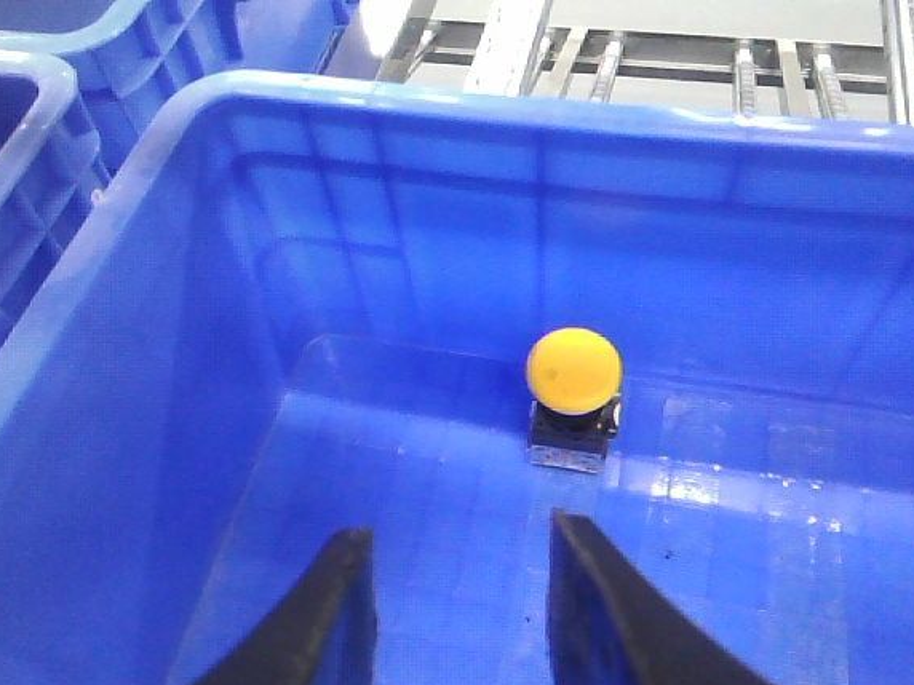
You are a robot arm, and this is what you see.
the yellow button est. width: 0.04 metres
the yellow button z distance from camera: 0.31 metres
